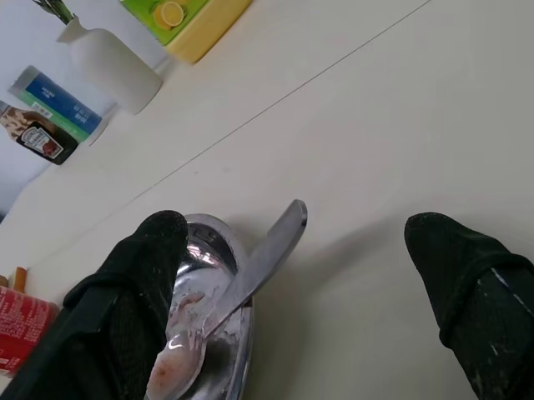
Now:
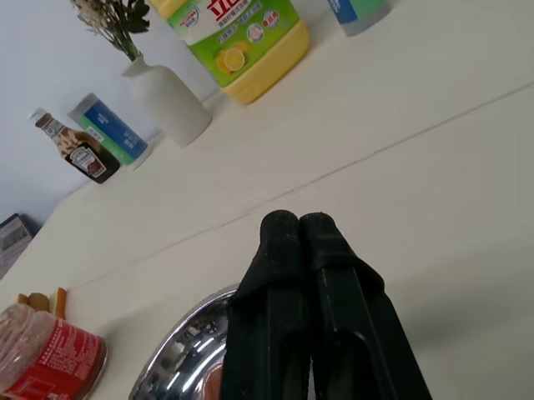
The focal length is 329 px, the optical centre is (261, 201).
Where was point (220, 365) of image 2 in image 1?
hidden
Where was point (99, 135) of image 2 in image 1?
[47, 111]
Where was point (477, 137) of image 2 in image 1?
[396, 50]
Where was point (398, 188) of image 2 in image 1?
[323, 111]
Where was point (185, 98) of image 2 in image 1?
[130, 62]
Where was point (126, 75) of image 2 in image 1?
[62, 40]
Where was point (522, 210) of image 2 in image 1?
[428, 107]
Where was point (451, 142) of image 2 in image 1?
[373, 59]
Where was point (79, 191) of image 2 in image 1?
[40, 176]
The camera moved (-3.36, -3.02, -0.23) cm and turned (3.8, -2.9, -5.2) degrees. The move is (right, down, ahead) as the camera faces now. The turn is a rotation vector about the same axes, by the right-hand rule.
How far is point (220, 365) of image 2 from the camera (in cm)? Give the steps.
In image 1: hidden, so can't triangulate
Depth ≈ 19.5 cm
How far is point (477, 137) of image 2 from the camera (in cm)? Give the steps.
In image 1: (396, 50)
Lens distortion: small
Without the rotation = (396, 50) rotated by (-3.8, 2.9, 5.2) degrees = (424, 86)
Shift in x = 424 − 477 = -53 px
Pixels from centre = 424 − 261 = 163 px
Depth = (focal length × move right − pixels from centre × move ahead) ÷ shift = (329 × (-3.36) − 163 × (-0.23)) ÷ (-53) = (-1105.44 − (-37.49)) ÷ (-53) = -1067.95 ÷ (-53) = 20.2 cm
